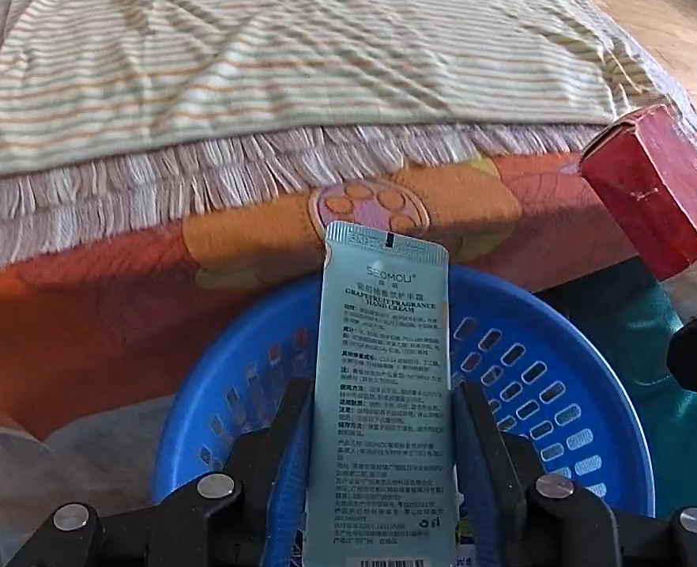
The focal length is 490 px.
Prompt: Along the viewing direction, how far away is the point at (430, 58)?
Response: 0.27 m.

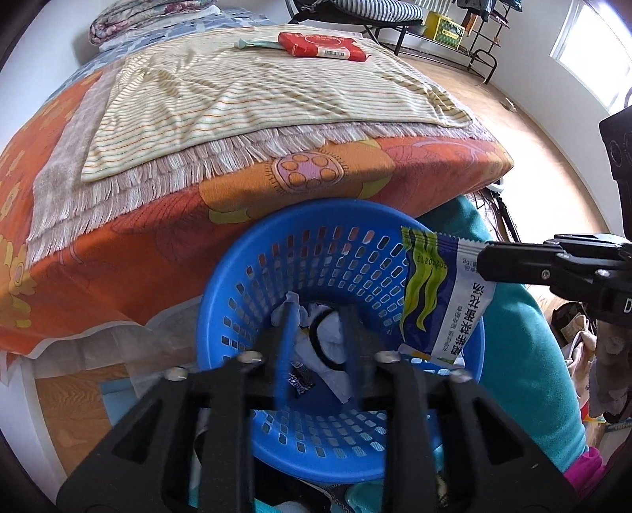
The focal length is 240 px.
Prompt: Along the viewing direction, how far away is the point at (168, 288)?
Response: 0.21 m.

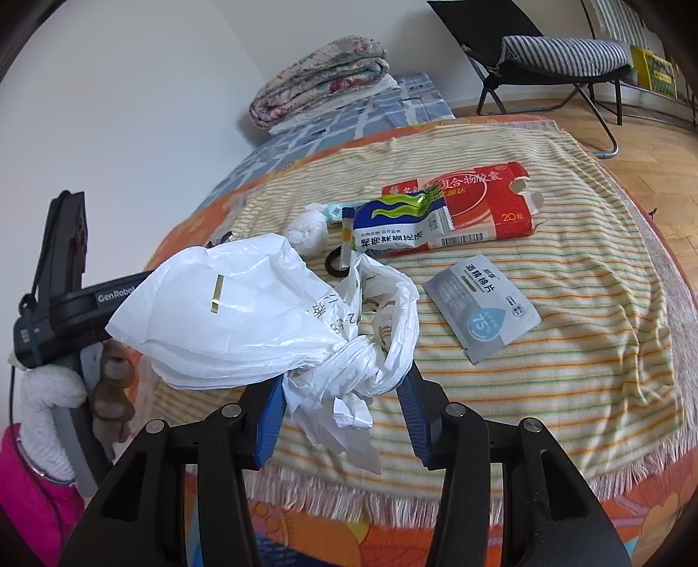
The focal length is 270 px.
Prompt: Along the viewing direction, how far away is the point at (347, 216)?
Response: 0.24 m.

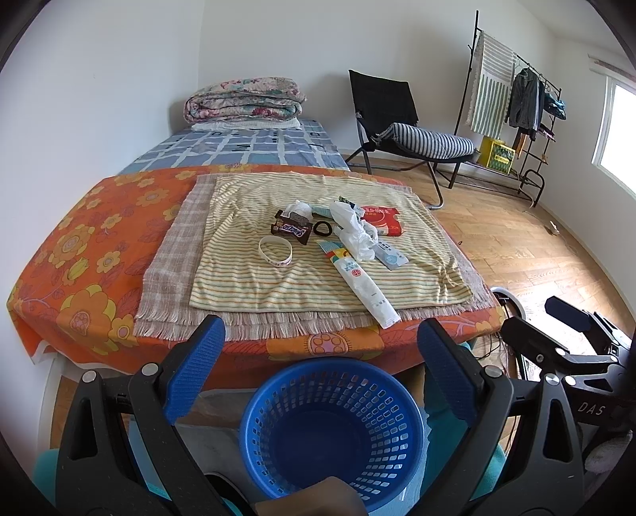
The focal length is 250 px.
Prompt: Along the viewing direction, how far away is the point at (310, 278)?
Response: 0.39 m.

